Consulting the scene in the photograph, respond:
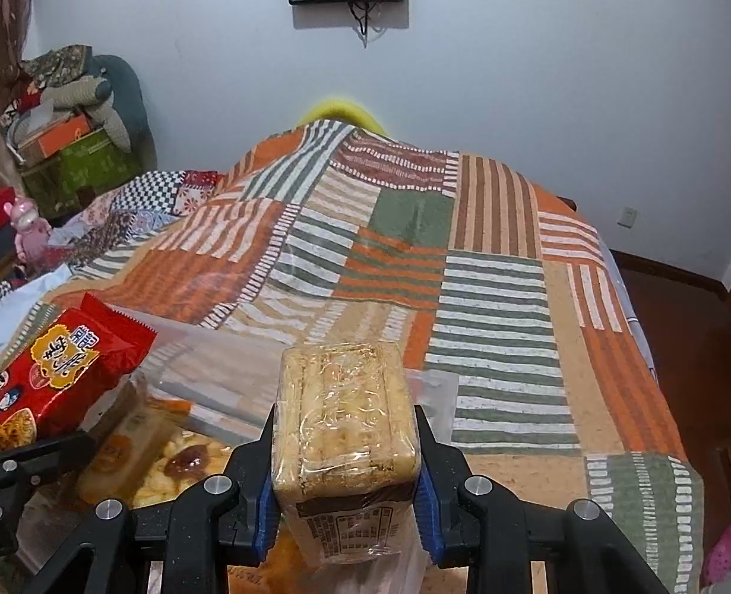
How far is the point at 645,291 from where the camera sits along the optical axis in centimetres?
133.9

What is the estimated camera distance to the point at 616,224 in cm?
135.3

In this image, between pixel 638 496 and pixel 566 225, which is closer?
pixel 638 496

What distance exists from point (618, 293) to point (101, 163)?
5.683 feet

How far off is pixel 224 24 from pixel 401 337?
1458 millimetres

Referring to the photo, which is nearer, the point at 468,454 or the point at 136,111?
the point at 468,454

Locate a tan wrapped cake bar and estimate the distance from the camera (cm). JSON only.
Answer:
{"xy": [346, 415], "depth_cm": 9.5}

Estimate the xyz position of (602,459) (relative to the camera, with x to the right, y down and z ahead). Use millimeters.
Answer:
(156, 100, 185)

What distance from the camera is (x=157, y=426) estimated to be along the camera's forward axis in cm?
18.4

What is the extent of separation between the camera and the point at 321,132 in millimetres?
600

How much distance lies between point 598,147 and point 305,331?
144.2cm

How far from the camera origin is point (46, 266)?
0.685m

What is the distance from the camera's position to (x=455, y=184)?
1.751 feet

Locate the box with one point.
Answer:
(212,350)

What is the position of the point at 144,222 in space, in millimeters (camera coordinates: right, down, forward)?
(-570, -206, 818)

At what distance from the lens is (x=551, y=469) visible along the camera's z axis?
0.619 feet

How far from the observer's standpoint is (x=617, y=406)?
0.230 meters

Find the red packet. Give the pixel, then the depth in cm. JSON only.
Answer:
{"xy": [58, 373], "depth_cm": 12.2}

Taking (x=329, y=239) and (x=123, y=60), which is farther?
(x=123, y=60)

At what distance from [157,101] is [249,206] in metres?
1.373
